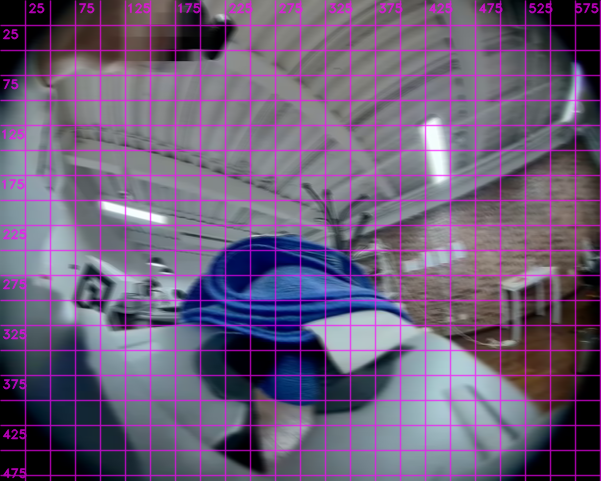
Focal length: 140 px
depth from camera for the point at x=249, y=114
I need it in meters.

1.02 m

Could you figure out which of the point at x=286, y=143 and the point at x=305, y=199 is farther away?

The point at x=305, y=199

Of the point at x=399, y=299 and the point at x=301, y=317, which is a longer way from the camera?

The point at x=399, y=299

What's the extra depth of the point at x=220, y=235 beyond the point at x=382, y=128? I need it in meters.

2.02 m

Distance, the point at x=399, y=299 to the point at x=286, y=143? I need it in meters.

2.79 m

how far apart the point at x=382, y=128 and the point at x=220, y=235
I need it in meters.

3.68 m

